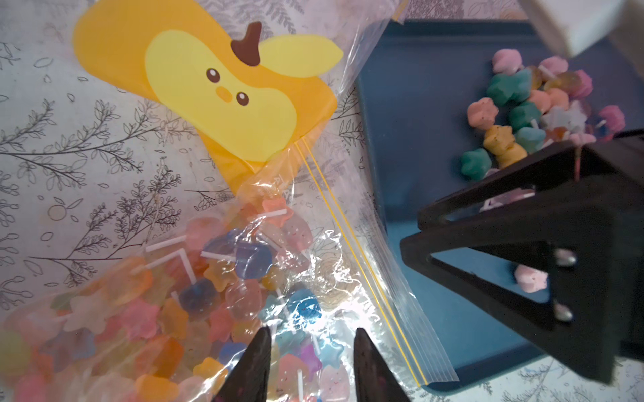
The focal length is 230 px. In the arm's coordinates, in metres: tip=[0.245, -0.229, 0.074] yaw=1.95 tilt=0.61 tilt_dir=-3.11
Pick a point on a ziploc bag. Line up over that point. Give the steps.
Ziploc bag: at (282, 261)
Spot straight below the gripper: (295, 298)
Offset right in the image ≈ -0.008 m
Offset up in the image ≈ 0.023 m
Image right, in the arm's axes = (cos(yaw), sin(yaw)) = (cos(1.95), sin(1.95)) = (-0.370, 0.929)
Image up, in the arm's axes = (-sin(yaw), cos(yaw)) = (-0.929, -0.370)
Move = offset right * image right + offset up * image up = -0.008 * (-0.370, 0.929) + 0.023 * (-0.929, -0.370) = (-0.018, -0.016) m
New position = tip + move = (0.245, -0.229) + (-0.018, -0.016) = (0.227, -0.245) m
Length of the move = sqrt((-0.018)^2 + (-0.016)^2) = 0.024 m
Lined up before moving (within 0.02 m)? 0.024 >= 0.02, so no
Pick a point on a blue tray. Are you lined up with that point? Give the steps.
Blue tray: at (426, 73)
Spot straight below the gripper: (295, 298)
Offset right in the image ≈ 0.110 m
Offset up in the image ≈ 0.164 m
Image right, in the arm's axes = (cos(yaw), sin(yaw)) = (cos(1.95), sin(1.95)) = (-0.370, 0.929)
Image up, in the arm's axes = (-sin(yaw), cos(yaw)) = (-0.929, -0.370)
Move = offset right * image right + offset up * image up = 0.110 * (-0.370, 0.929) + 0.164 * (-0.929, -0.370) = (-0.193, 0.042) m
New position = tip + move = (0.245, -0.229) + (-0.193, 0.042) = (0.052, -0.187) m
Length of the move = sqrt((-0.193)^2 + 0.042^2) = 0.198 m
Lined up (within 0.02 m)? 0.198 >= 0.02, so no
